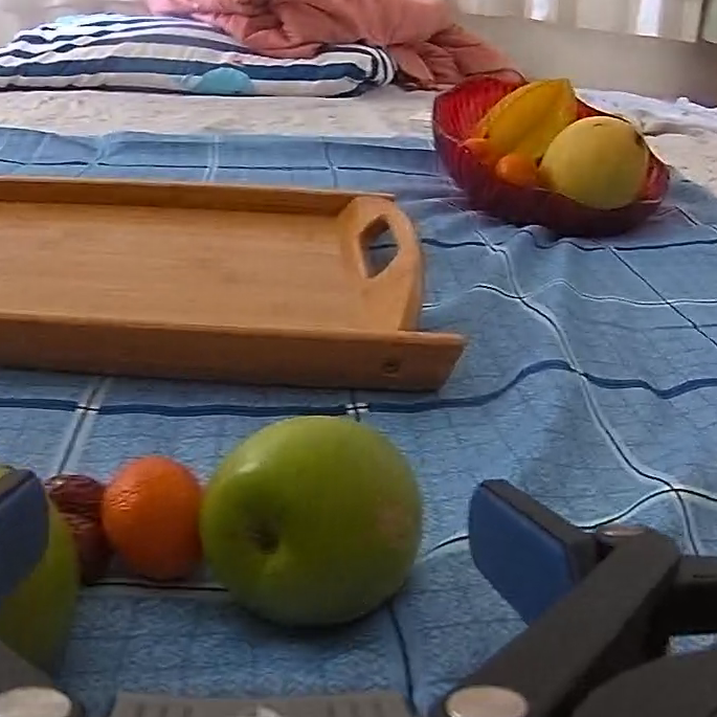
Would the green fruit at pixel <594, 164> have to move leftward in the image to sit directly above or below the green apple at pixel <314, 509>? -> Yes.
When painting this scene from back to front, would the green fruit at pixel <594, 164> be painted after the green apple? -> No.
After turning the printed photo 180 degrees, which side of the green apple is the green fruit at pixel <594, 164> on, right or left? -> Left.
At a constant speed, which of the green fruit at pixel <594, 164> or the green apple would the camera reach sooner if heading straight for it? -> The green apple.
